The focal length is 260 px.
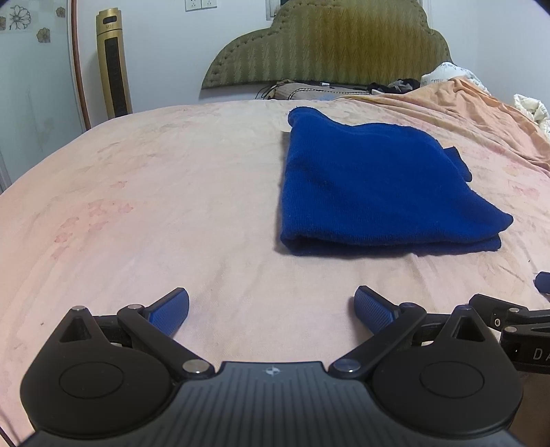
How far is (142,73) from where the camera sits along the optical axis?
1124 mm

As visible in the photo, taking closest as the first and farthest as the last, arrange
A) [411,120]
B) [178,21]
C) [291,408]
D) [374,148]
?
1. [291,408]
2. [374,148]
3. [411,120]
4. [178,21]

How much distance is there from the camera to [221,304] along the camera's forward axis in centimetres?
14.7

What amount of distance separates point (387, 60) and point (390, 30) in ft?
0.77

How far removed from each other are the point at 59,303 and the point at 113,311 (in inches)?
2.11

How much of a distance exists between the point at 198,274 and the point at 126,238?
83mm

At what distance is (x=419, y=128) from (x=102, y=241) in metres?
0.60

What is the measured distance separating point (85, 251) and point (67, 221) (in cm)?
7.5

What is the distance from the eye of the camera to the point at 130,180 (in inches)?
11.07

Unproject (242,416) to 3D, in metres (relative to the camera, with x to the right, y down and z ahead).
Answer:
(-0.007, 0.040, 0.044)

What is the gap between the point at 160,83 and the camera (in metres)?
1.19

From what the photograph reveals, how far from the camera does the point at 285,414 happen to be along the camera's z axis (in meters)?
0.04

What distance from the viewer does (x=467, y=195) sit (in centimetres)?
20.1

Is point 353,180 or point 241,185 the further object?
point 241,185

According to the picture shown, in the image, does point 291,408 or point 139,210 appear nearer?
point 291,408

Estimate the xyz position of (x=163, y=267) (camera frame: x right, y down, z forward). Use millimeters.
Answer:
(-77, 28, 169)

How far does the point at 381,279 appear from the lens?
0.16 m

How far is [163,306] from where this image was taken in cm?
10.6

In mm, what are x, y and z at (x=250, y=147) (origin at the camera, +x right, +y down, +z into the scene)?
(-32, -114, 349)

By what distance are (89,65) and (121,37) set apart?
379 millimetres

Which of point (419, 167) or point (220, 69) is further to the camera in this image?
point (220, 69)

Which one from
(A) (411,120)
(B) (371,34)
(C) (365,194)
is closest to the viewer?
(C) (365,194)

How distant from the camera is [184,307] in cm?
13.3
